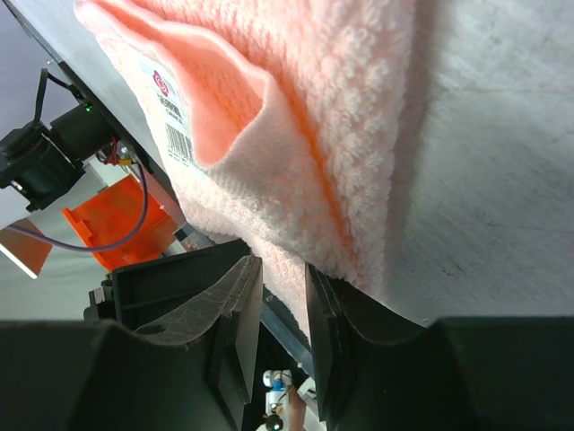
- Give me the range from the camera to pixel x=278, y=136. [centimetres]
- About 9.6 centimetres
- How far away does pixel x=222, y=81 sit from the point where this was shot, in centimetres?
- About 10.8 centimetres
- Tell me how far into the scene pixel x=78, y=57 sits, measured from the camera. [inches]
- About 14.1 inches
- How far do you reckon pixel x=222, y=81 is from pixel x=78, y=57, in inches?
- About 13.3 inches
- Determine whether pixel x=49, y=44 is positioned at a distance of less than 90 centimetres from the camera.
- Yep
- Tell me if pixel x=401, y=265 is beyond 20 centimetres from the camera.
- Nope
